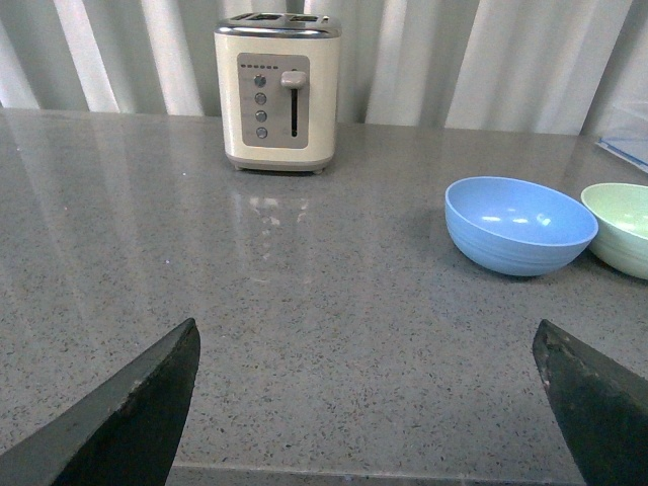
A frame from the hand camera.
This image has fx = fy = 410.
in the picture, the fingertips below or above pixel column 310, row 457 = Above.
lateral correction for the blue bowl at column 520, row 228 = Right.
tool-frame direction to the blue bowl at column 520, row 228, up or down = Down.
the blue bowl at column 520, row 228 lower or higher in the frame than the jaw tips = Higher.
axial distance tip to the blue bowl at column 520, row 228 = 29.6 centimeters.
